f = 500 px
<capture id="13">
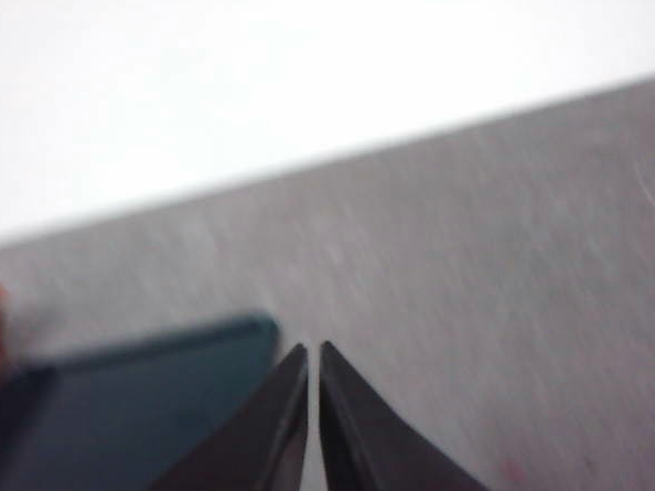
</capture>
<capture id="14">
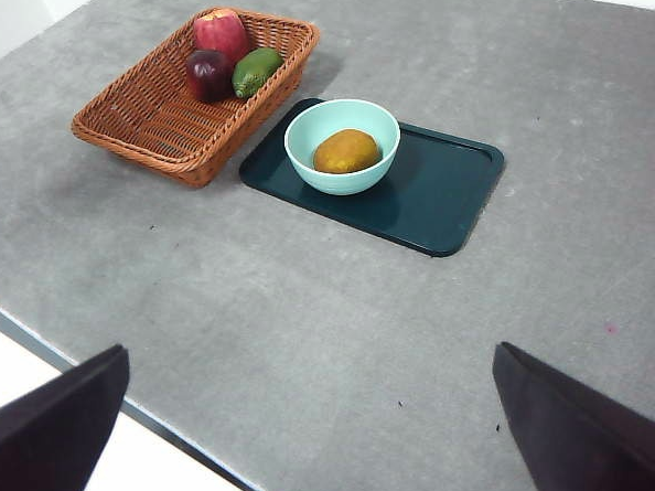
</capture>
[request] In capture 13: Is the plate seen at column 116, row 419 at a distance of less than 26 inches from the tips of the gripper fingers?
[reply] yes
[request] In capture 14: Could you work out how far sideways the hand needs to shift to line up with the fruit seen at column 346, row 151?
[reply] 1.5 inches right to line up with the fruit seen at column 346, row 151.
